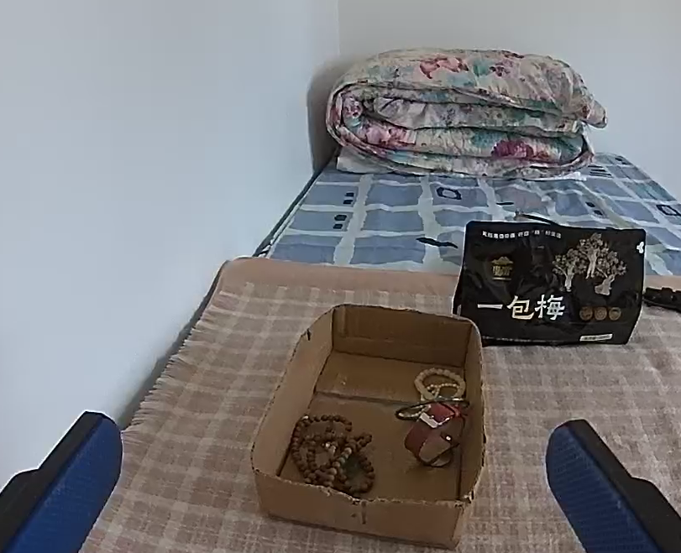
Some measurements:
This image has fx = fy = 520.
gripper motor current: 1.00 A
Input: Could you estimate how far the folded floral quilt near (465, 114) is from the camera?
Output: 127.5cm
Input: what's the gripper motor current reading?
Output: 1.00 A
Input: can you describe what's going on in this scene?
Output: a bed is pushed up by a white wall, with a checked blanket at the near end and a folded floral quilt at the far end. an open cardboard box holding beads and bracelet-like items sits on the blanket, with a black package behind it to the right. two blue and black gripper fingers show at the bottom edges.
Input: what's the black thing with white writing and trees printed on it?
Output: it's a packaged food bag, with chinese characters on the front.
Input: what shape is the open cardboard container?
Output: it's a rectangle with cut-off corners.
Input: Compare pixel (154, 367) with the shallow cardboard box near (360, 504): which one is closer to the camera?
Output: the shallow cardboard box near (360, 504)
Input: Next: pixel (387, 223) or pixel (447, 451), which is closer to the camera?
Output: pixel (447, 451)
Input: Quick one: depth of the black snack bag near (549, 286)?
Output: 58.4cm
